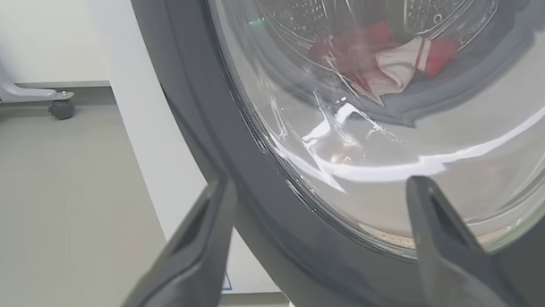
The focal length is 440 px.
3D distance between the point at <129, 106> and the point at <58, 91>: 84 cm
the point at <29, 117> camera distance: 121 cm
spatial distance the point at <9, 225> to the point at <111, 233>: 21 cm
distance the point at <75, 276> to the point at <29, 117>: 65 cm
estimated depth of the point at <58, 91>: 119 cm
